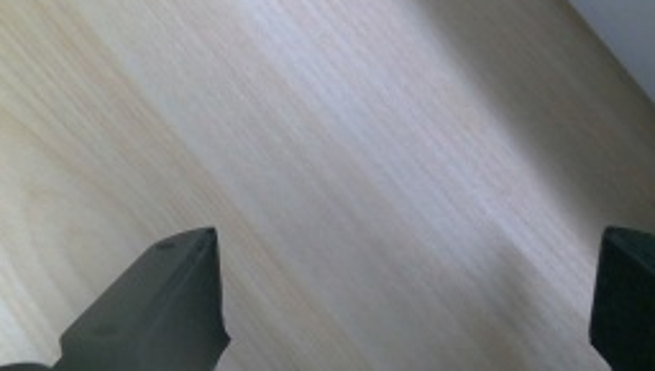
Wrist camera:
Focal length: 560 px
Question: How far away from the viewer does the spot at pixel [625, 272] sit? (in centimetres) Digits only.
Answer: 8

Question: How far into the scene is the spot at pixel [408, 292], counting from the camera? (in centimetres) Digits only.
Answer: 13

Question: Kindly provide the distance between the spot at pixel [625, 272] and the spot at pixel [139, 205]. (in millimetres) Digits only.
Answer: 106

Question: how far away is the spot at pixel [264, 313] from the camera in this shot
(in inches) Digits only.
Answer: 5

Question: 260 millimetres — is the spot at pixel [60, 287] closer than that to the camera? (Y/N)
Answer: Y.

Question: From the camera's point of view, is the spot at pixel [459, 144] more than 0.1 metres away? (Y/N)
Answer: Y.

